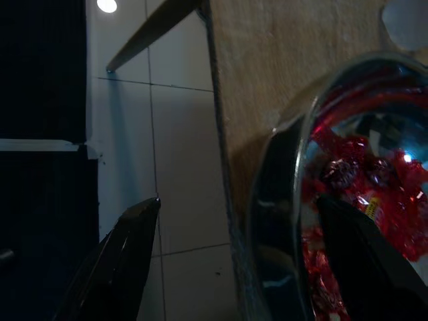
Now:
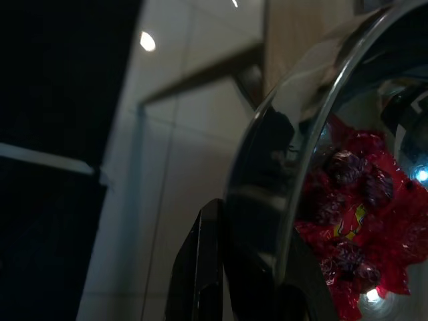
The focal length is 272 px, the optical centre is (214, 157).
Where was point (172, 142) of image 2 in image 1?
[152, 102]
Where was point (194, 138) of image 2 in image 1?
[175, 92]
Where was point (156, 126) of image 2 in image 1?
[132, 87]
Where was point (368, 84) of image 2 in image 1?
moved
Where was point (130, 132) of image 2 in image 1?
[106, 100]
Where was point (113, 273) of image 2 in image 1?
hidden
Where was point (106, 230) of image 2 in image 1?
[108, 202]
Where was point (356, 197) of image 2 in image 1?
moved
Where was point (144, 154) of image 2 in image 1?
[127, 120]
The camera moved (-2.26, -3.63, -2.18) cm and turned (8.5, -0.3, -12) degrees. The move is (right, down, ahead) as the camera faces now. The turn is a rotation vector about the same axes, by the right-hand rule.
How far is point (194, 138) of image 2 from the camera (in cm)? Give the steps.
In image 1: (175, 92)
Lens distortion: small
With the camera's turn undone = (175, 92) rotated by (-8.5, 0.3, 12) degrees = (187, 127)
Disparity in y = 127 - 138 = -11 px
Pixels from centre = 127 - 157 = -30 px
Depth = (focal length * move down - pixels from centre * move ahead) / disparity = (272 * (-3.63) - (-30) * (-2.18)) / (-11) = (-987.36 - 65.4) / (-11) = -1052.76 / (-11) = 95.7 cm
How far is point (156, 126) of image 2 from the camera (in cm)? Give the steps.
In image 1: (132, 87)
Lens distortion: small
With the camera's turn undone = (132, 87) rotated by (-8.5, 0.3, 12) degrees = (148, 114)
Disparity in y = 114 - 126 = -12 px
Pixels from centre = 114 - 157 = -43 px
Depth = (focal length * move down - pixels from centre * move ahead) / disparity = (272 * (-3.63) - (-43) * (-2.18)) / (-12) = (-987.36 - 93.74) / (-12) = -1081.1 / (-12) = 90.1 cm
